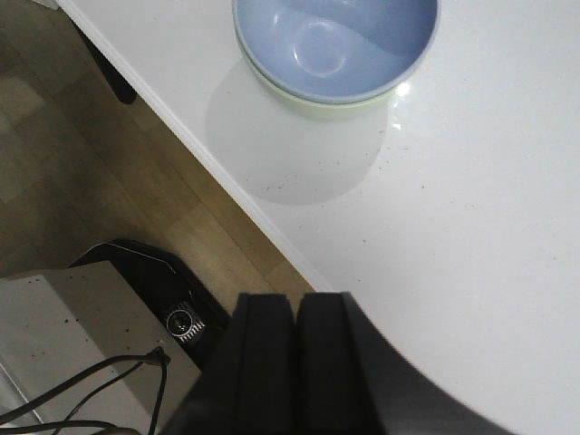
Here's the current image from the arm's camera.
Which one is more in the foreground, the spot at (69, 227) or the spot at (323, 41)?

the spot at (323, 41)

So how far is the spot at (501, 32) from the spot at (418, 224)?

18.7 centimeters

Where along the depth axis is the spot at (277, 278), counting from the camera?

110.3 centimeters

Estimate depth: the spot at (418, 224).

33.5 centimeters

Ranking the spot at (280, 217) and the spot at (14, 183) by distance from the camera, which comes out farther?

the spot at (14, 183)

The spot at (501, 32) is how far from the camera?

38.1 centimeters

